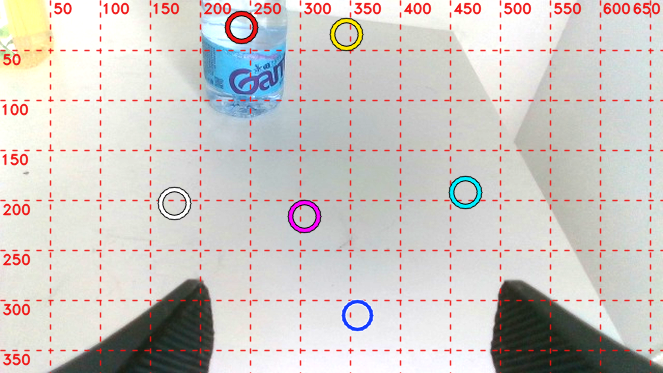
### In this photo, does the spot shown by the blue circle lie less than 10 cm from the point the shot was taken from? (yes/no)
no

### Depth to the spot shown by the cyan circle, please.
35.5 cm

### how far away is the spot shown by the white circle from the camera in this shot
30.6 cm

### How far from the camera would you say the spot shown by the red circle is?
34.4 cm

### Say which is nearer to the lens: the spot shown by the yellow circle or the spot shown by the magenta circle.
the spot shown by the magenta circle

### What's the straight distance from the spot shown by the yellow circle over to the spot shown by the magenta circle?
33.7 cm

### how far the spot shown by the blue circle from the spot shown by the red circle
22.2 cm

